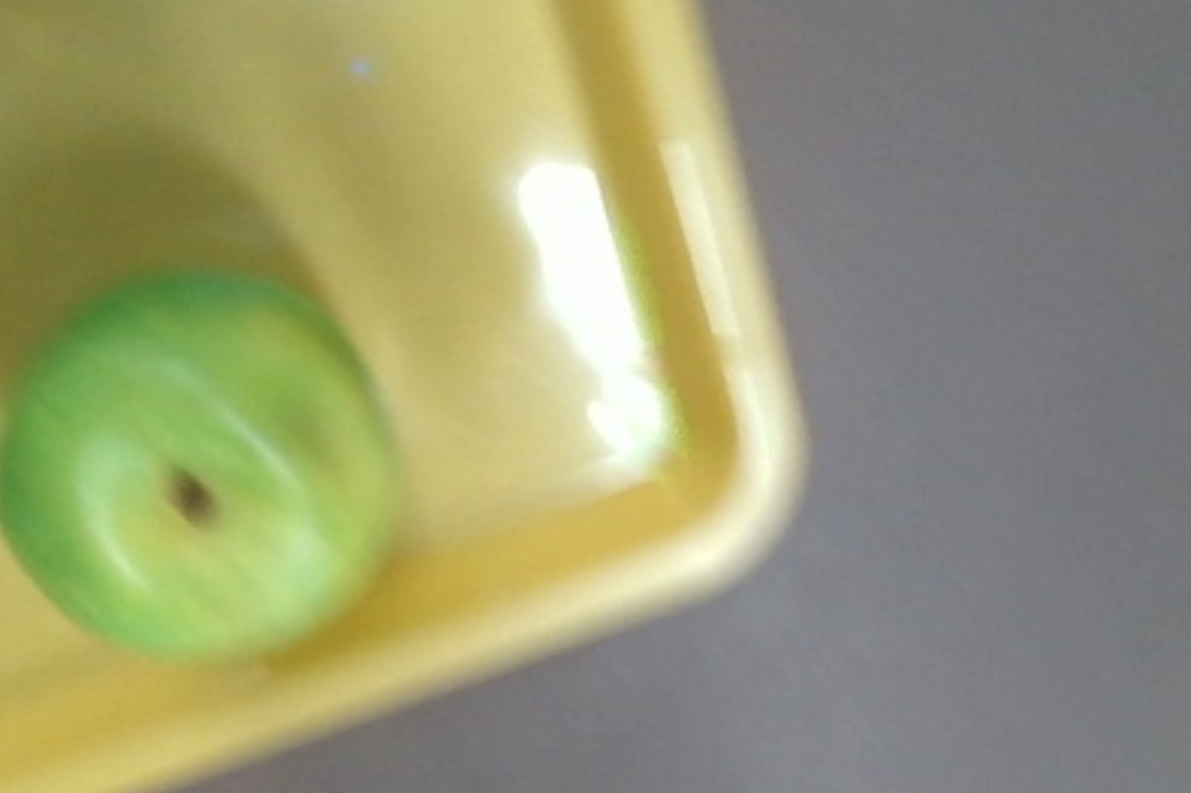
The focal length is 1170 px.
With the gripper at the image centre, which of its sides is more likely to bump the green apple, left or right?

Left.

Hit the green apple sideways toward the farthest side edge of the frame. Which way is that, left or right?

Right.

